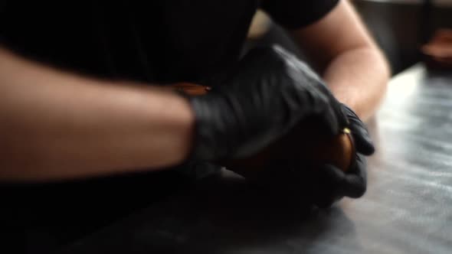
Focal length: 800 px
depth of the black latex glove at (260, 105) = 0.932 m
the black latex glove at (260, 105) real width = 0.102 m
